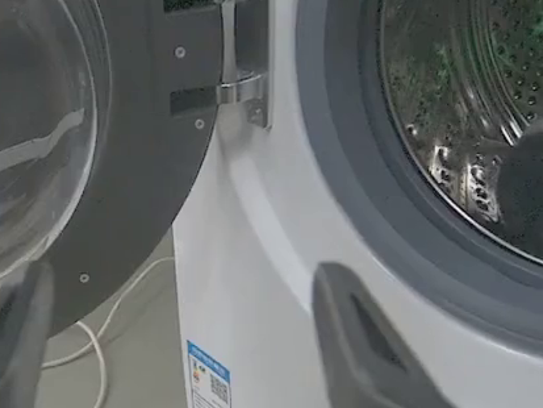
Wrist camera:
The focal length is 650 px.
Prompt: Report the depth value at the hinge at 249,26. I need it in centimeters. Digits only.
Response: 49

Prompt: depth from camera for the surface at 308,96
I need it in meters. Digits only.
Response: 0.48

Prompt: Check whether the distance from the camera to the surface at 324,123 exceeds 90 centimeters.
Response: No

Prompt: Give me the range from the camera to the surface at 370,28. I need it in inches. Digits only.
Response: 19

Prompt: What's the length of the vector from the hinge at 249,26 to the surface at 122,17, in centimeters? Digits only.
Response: 10

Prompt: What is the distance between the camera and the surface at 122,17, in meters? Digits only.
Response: 0.43

